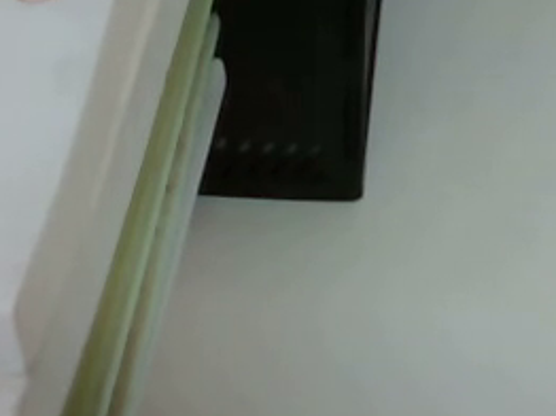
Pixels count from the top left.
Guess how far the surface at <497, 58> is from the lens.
around 43.3 centimeters
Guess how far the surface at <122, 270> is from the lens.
around 23.5 centimeters
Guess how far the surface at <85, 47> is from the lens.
around 20.3 centimeters
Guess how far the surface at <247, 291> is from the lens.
around 35.0 centimeters
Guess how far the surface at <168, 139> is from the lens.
around 26.4 centimeters
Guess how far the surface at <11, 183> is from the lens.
around 17.9 centimeters
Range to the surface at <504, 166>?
around 38.9 centimeters
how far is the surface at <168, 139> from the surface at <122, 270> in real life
around 4.0 centimeters
